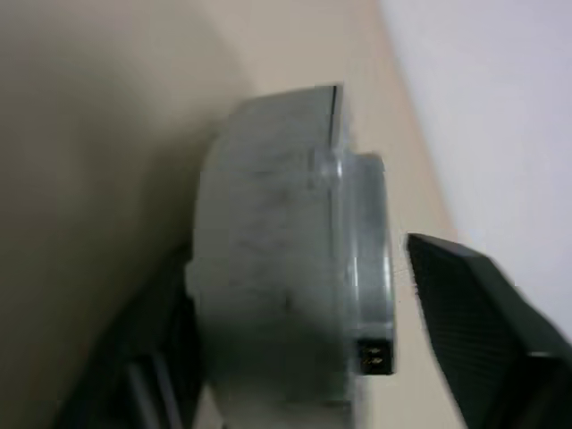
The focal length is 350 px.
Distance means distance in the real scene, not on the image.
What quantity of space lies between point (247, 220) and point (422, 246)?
0.175 feet

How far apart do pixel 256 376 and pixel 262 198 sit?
34 millimetres

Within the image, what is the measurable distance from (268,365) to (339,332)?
15 mm

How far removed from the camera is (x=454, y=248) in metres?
0.085

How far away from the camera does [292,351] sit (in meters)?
0.064

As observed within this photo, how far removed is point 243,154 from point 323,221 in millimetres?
24

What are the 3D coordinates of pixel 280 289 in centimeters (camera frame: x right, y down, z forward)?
(-0.1, 1.3, 6.3)

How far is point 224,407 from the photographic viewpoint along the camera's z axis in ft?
0.239

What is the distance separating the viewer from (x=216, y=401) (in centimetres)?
7.3

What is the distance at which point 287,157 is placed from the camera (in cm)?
6.8

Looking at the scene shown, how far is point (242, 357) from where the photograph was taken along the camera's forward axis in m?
0.066

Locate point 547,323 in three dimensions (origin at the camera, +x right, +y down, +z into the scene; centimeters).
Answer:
(4.7, 2.0, 6.3)

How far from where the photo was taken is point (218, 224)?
0.221 feet

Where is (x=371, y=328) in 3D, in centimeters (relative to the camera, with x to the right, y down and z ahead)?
(1.8, 2.3, 7.3)

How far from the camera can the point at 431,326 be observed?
0.088 meters

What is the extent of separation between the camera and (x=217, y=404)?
0.073 metres
